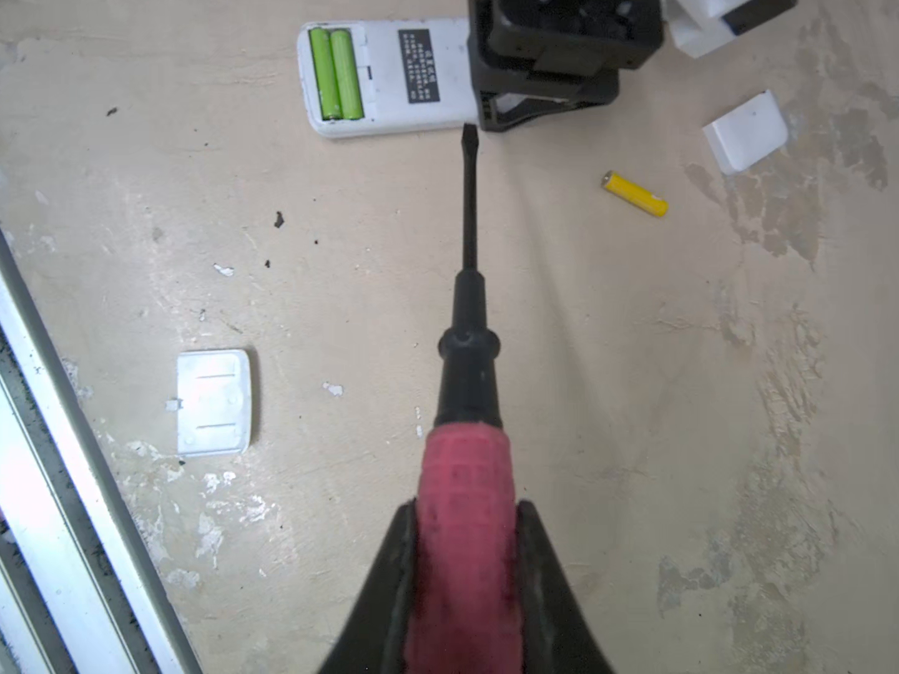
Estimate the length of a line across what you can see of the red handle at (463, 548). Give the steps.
True size ≈ 1.8 cm
Opposite edges: (417, 548), (515, 548)
Size in pixels = 515 − 417 = 98 px
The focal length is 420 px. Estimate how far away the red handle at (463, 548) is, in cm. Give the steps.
Distance = focal length × true size / size in pixels = 420 × 1.8 / 98 = 7.7 cm
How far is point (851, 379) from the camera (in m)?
0.303
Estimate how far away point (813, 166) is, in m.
0.301
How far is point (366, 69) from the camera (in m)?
0.222
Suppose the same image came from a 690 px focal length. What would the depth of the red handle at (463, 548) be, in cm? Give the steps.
Distance = focal length × true size / size in pixels = 690 × 1.8 / 98 = 12.7 cm
